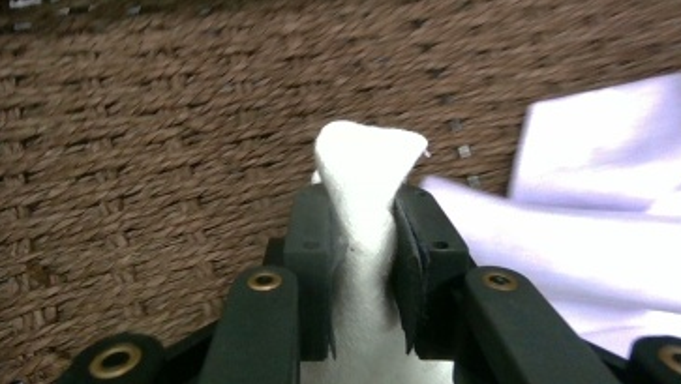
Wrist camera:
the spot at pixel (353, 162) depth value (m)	0.109
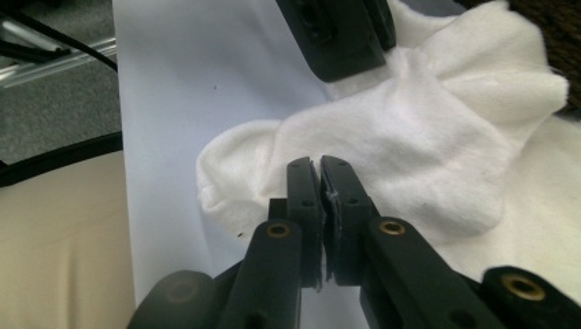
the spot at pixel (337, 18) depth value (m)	0.090
